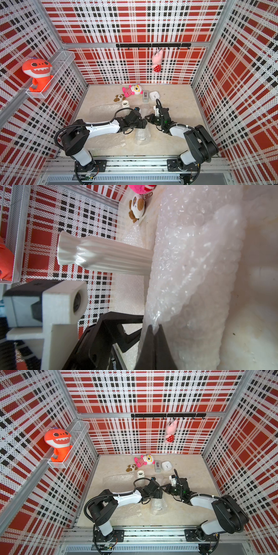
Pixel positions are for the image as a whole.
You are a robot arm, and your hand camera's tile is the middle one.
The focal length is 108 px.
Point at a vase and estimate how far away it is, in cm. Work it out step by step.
Position in the image: (106, 258)
Edges: (102, 271), (107, 239)
Span in the image = sqrt((107 - 102)^2 + (271 - 239)^2) = 32 px
True span ≈ 5.7 cm
Distance from the camera = focal length * true span / span in the image = 108 * 5.7 / 32 = 19.2 cm
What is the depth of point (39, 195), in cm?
54.2
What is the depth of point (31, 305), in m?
0.082
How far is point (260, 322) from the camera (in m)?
0.103
